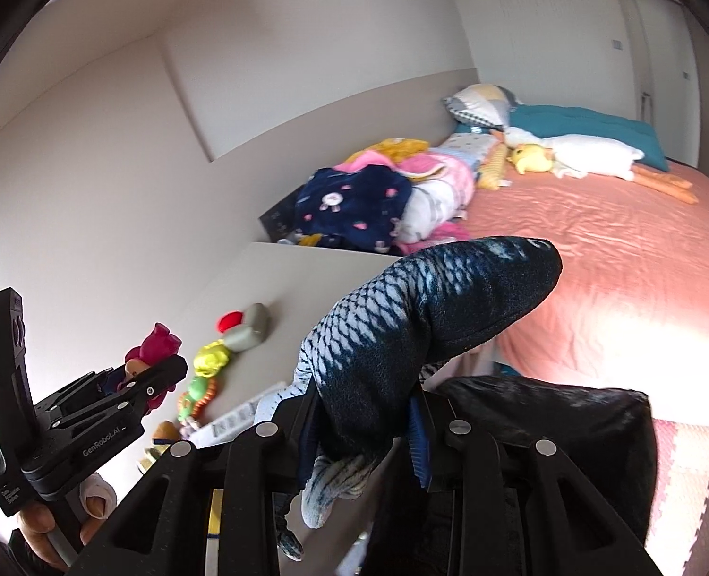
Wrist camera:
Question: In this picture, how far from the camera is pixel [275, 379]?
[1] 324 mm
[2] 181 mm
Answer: 1

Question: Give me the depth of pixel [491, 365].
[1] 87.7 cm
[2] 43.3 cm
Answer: 1

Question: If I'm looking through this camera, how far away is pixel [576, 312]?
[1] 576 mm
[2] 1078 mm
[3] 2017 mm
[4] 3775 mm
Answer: 1

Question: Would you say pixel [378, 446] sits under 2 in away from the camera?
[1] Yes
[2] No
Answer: 2

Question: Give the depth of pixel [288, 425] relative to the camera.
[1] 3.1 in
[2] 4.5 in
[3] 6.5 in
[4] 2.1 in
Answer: 1

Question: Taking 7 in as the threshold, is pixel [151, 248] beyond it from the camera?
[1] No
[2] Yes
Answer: 2

